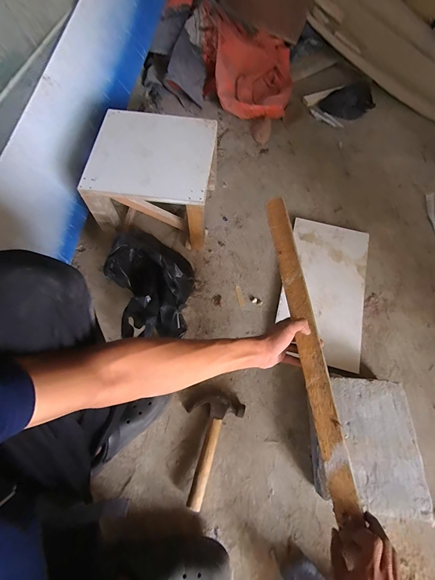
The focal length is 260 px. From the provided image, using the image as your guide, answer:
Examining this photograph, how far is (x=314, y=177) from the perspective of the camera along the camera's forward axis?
2.992ft

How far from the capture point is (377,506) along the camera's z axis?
0.499 meters

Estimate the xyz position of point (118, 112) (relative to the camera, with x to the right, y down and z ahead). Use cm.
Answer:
(-26.0, -46.7, 69.6)

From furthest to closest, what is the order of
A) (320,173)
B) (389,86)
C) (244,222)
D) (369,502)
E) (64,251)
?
(389,86) > (320,173) > (244,222) > (64,251) > (369,502)

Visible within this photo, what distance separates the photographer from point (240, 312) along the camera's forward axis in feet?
2.368

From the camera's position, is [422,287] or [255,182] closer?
[422,287]

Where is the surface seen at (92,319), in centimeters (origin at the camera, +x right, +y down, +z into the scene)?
(-15.9, 3.7, 33.8)

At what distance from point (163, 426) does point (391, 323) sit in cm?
64.5

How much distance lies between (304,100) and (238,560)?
1.416 m

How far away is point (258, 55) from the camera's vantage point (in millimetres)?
1047

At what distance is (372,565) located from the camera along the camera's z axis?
352 mm

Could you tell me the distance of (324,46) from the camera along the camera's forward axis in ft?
3.710

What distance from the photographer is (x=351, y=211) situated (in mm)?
861

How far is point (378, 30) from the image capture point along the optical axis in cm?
113.7

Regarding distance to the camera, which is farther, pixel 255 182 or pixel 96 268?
pixel 255 182

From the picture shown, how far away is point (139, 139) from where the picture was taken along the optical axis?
63.6 centimetres

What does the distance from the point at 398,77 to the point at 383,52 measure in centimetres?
12.1

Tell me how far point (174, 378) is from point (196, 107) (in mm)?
1099

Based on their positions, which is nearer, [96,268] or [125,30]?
[96,268]

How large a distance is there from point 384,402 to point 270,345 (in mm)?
332

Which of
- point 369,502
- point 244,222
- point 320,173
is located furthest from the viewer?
point 320,173

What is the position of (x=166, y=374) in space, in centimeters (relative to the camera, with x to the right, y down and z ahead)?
(-6.8, 11.3, 35.5)

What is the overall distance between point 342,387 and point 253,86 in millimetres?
1081
